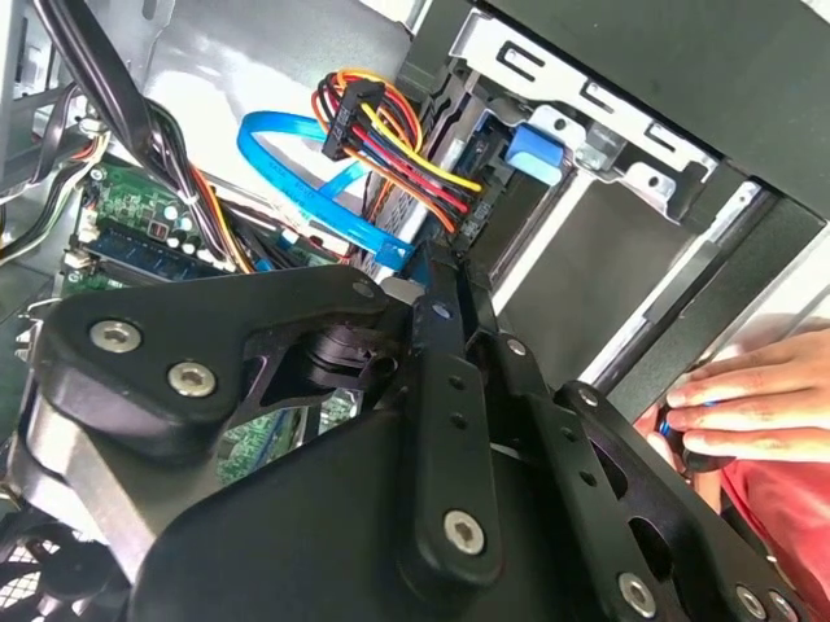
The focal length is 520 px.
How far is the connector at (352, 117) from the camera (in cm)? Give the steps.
Physical size: about 2.6 cm
Edges: (332, 160), (370, 80)
Apparent size = sqrt((370 - 332)^2 + (160 - 80)^2) = 89 px
Depth = focal length * physical size / apparent size = 520 * 2.6 / 89 = 15.2 cm
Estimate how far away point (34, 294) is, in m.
0.309
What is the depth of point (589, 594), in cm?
6.4
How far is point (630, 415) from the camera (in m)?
0.184
